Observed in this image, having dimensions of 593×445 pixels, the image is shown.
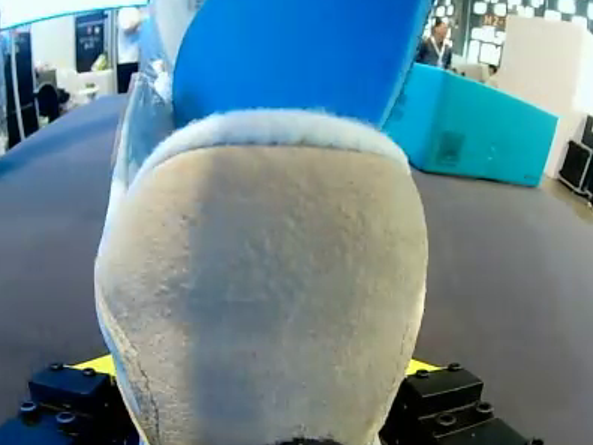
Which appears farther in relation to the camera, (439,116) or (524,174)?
(524,174)

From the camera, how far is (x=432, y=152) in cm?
39.0

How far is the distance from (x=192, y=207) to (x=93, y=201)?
0.843 feet

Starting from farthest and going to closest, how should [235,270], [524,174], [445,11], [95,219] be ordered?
[445,11] > [524,174] > [95,219] > [235,270]

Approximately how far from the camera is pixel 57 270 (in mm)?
164

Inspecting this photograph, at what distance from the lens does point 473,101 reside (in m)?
0.357

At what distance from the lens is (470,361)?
14.9cm

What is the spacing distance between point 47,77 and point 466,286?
393.2 centimetres

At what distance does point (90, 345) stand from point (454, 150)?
1.480 ft

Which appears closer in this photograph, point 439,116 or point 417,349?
point 417,349

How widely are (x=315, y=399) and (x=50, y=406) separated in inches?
2.65

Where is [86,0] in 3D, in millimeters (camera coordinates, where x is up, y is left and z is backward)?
(1261, 1100, -1122)

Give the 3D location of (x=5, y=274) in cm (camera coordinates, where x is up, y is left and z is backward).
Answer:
(-3.5, 20.1, -14.7)

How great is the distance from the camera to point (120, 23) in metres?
2.277

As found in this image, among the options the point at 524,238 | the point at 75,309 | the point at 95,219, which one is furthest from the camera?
the point at 524,238

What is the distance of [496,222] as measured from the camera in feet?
1.009

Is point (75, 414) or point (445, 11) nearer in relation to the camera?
point (75, 414)

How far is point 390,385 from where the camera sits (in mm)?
59

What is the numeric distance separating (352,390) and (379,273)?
0.024 m

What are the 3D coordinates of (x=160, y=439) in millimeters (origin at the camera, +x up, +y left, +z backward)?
(-46, 27, -51)

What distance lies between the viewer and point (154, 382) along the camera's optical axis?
0.050m

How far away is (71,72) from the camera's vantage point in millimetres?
3050

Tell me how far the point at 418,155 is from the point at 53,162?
0.491m
